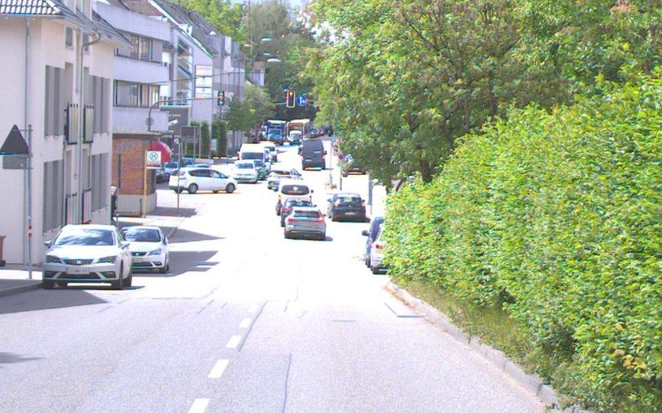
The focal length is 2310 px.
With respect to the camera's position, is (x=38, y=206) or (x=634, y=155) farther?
(x=38, y=206)

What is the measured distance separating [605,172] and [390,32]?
31613mm

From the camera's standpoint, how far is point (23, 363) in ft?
74.7

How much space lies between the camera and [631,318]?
15544mm

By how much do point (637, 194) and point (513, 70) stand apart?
93.0 feet

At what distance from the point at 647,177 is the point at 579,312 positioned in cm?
407

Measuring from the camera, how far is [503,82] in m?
42.1

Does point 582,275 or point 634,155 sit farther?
point 582,275

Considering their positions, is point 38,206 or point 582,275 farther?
point 38,206

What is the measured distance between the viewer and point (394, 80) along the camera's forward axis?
55.4 m

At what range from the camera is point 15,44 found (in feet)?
225

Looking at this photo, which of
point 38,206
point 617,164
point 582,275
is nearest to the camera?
point 617,164

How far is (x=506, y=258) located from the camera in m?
28.6

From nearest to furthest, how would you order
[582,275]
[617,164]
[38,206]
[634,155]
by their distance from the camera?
[634,155]
[617,164]
[582,275]
[38,206]

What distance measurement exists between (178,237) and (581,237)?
5213 centimetres

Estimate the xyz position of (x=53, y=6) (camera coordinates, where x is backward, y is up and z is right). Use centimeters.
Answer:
(-6789, 578, -808)

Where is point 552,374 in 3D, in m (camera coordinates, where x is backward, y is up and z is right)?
(-21.50, -1.56, 2.07)

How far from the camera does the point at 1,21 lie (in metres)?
68.6

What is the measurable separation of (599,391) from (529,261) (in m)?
6.20

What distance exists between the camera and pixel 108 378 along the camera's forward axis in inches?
825

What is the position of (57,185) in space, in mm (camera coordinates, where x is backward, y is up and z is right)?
(-68914, 629, -8080)

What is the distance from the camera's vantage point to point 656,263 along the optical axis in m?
14.6

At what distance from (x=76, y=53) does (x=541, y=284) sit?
50455 mm
